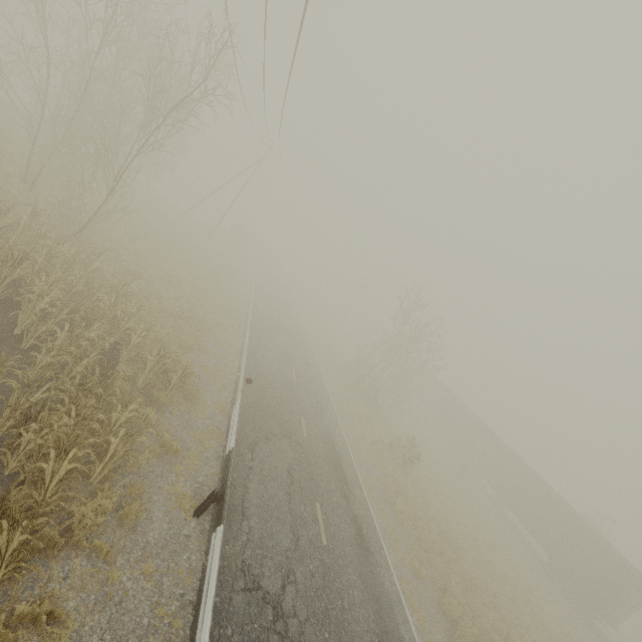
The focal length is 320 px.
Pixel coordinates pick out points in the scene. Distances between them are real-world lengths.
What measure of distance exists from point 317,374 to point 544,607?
19.8 metres

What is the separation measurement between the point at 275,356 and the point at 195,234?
18.8 metres

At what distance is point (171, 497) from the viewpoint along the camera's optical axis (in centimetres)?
783

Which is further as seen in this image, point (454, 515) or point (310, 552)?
point (454, 515)

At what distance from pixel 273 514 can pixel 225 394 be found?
5227 millimetres

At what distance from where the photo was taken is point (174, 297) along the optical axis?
17281 millimetres

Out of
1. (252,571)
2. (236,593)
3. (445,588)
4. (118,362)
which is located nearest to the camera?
(236,593)

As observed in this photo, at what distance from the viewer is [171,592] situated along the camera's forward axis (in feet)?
20.4

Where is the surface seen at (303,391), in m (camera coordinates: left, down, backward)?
(1.04, 4.19, -19.03)

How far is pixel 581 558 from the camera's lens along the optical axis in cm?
2328

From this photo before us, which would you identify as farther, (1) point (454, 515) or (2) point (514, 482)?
(2) point (514, 482)

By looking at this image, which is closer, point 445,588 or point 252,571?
point 252,571

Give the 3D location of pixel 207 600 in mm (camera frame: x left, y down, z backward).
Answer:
(2048, 5025, -5773)

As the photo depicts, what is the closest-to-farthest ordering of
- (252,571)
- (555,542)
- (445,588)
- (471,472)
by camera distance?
1. (252,571)
2. (445,588)
3. (555,542)
4. (471,472)

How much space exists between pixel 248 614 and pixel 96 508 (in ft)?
12.5

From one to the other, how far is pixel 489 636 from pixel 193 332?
17244 millimetres

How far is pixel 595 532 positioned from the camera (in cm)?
2395

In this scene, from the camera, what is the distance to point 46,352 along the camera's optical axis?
7.61m
